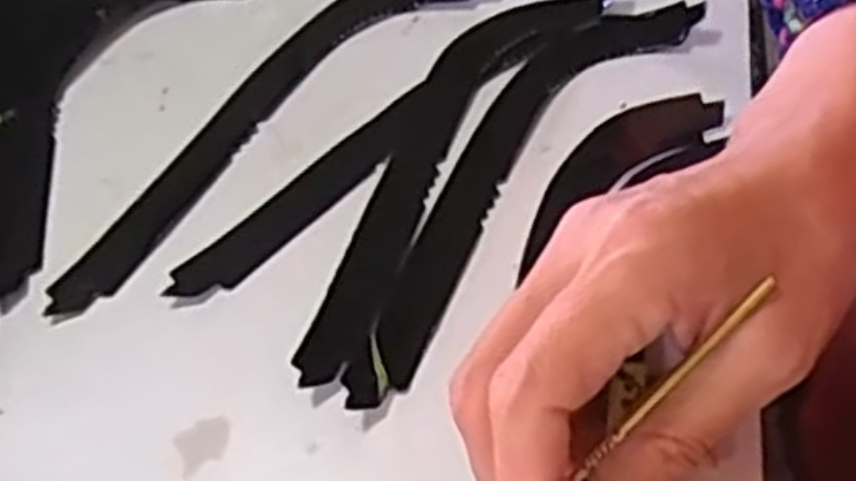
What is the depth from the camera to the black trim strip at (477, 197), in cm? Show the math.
Edges: (690, 4), (373, 401)
Real span across the view ≈ 17.2 cm
Span in the image = √((690 - 373)² + (401 - 4)²) = 508 px
Focal length ≈ 1040 px
Depth = focal length × real span / span in the image = 1040 × 17.2 / 508 = 35.2 cm
